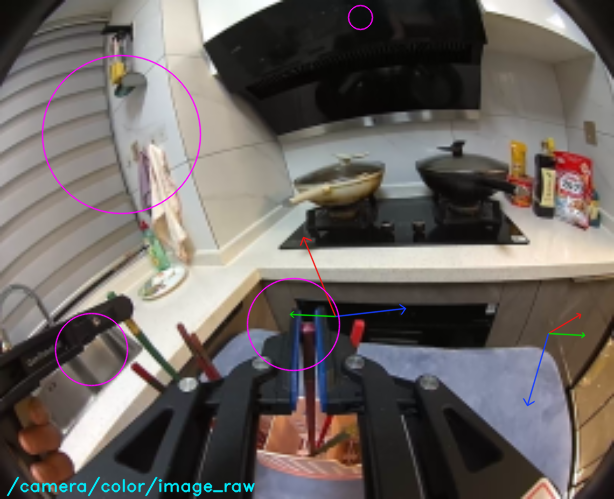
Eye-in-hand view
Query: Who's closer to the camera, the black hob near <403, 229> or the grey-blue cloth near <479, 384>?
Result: Looks like the grey-blue cloth.
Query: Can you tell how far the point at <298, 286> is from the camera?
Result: About 675 millimetres.
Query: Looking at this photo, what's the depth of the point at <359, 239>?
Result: Depth: 682 millimetres.
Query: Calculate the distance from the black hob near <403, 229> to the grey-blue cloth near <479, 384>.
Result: Roughly 495 millimetres.
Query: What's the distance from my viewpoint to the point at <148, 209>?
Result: Looks like 690 millimetres.
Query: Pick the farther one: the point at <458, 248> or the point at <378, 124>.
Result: It's the point at <378, 124>.
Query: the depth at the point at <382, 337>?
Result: The depth is 660 millimetres.
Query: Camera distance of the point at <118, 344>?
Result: 475 millimetres from the camera.
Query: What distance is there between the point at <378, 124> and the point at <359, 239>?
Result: They're about 525 millimetres apart.
